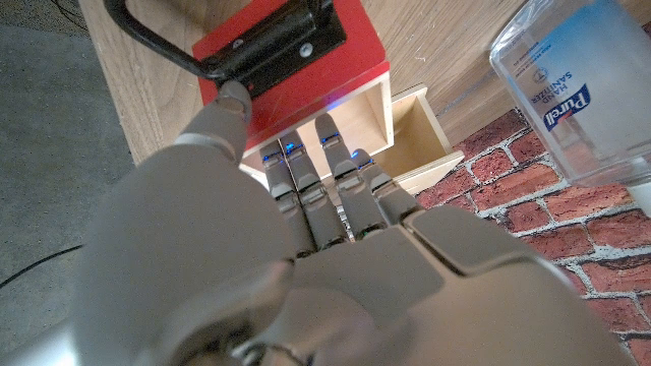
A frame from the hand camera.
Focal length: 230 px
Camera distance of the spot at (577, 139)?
228 mm.

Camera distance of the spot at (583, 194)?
464 mm.

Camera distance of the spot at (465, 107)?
437 mm.

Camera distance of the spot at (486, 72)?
348 mm.

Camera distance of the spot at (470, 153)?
626 mm.

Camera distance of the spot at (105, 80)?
791 mm.

